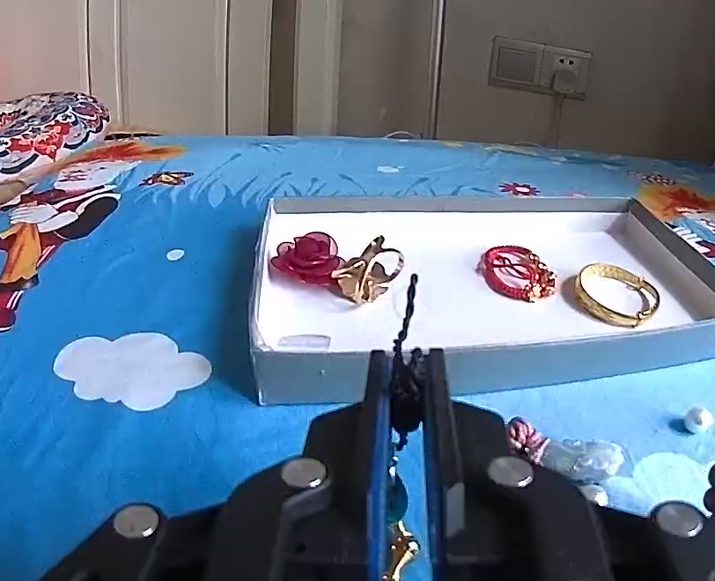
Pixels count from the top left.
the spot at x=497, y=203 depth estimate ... 0.392 m
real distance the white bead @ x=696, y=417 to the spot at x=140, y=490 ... 0.257 m
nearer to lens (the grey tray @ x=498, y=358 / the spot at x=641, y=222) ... the grey tray @ x=498, y=358
